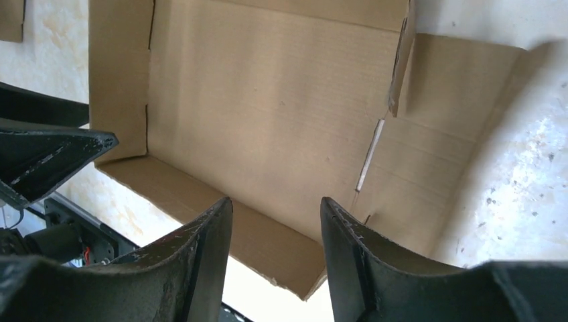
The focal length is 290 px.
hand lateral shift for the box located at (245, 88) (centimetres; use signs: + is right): -3.1
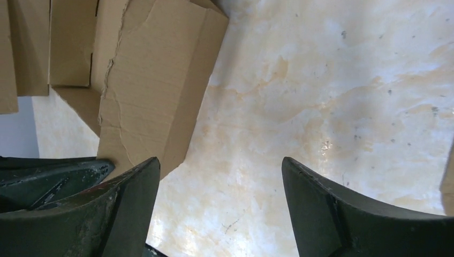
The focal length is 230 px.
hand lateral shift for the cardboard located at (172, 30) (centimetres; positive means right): -3.9
